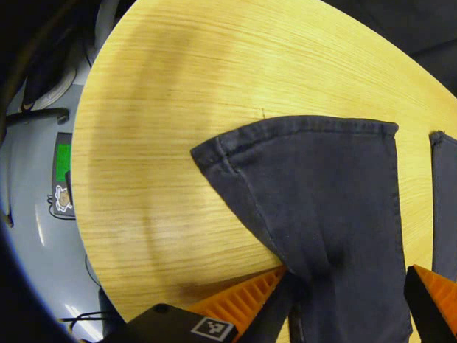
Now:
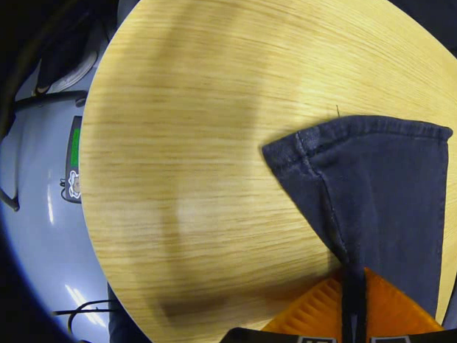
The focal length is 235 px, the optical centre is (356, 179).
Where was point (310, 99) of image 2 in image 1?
[258, 104]
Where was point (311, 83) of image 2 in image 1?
[258, 90]
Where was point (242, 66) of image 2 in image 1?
[198, 79]
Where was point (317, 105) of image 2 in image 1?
[265, 109]
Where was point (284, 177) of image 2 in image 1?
moved
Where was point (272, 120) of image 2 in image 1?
[224, 123]
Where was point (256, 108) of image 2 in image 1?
[209, 113]
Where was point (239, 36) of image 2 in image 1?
[196, 54]
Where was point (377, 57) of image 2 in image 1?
[324, 63]
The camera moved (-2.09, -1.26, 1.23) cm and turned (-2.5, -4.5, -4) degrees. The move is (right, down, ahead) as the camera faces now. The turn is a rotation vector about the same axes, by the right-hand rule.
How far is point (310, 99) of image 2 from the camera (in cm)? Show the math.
Same point in image 1: (258, 104)
Lens distortion: too large to triangulate
Estimated depth ≈ 11.4 cm
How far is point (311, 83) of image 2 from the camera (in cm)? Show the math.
Same point in image 1: (258, 90)
Lens distortion: too large to triangulate
Estimated depth ≈ 11.3 cm
